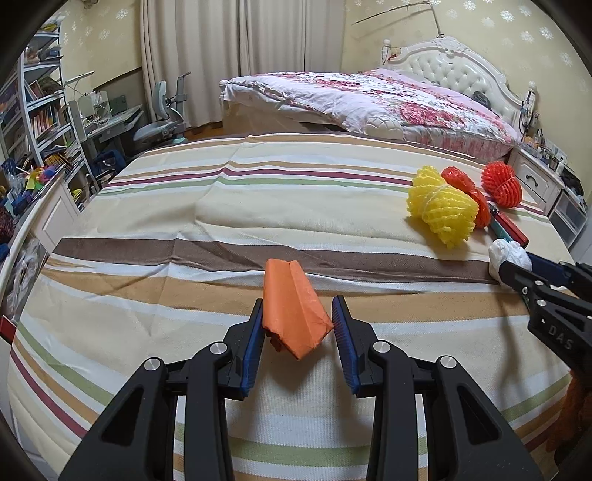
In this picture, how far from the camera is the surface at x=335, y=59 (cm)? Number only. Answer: 226.7
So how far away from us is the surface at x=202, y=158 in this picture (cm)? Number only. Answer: 29.1
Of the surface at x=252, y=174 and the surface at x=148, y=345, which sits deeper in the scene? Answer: surface at x=252, y=174
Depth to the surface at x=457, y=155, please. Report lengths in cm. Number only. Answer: 33.1
